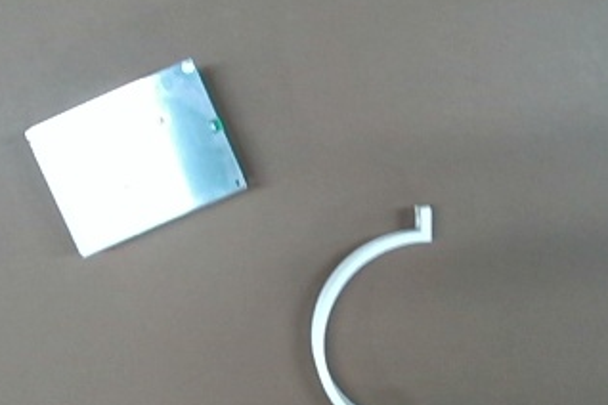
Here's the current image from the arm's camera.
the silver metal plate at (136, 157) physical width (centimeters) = 12.8
